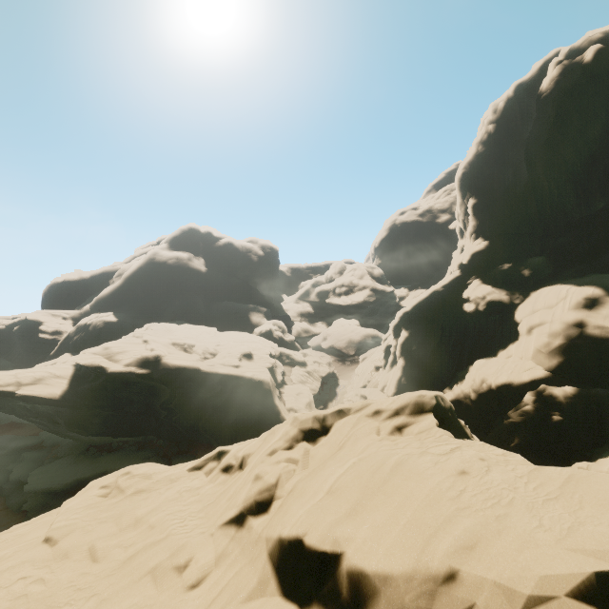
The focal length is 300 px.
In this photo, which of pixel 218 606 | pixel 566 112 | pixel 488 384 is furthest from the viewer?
pixel 566 112

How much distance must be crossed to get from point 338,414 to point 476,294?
2755 centimetres

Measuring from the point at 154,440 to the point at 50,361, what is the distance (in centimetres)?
2730

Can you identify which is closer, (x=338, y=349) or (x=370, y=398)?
(x=370, y=398)

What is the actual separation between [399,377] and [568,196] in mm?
27206

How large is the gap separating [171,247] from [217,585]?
8022 cm

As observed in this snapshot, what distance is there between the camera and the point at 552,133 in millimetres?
30141

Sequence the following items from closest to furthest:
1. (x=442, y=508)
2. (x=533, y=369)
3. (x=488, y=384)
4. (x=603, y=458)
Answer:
(x=442, y=508)
(x=603, y=458)
(x=533, y=369)
(x=488, y=384)

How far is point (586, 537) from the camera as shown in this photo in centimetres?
517

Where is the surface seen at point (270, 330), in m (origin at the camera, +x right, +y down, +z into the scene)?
(-7.04, 5.45, 63.47)

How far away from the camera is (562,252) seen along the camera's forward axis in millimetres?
32469

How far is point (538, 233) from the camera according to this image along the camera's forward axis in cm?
3522

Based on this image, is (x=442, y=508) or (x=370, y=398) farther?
(x=370, y=398)

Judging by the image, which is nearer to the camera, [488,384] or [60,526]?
[60,526]

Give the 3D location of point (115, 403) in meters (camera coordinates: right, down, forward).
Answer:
(-21.85, 11.50, 35.22)

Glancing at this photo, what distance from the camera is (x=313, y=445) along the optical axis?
11.8 meters

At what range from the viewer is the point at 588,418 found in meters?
22.4

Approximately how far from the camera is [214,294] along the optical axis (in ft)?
258

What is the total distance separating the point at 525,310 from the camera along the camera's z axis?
94.4 feet

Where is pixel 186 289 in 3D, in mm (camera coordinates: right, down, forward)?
(-28029, -3518, 72625)

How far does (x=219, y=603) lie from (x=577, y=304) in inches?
1234

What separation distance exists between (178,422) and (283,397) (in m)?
13.5

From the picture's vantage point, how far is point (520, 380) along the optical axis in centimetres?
2534
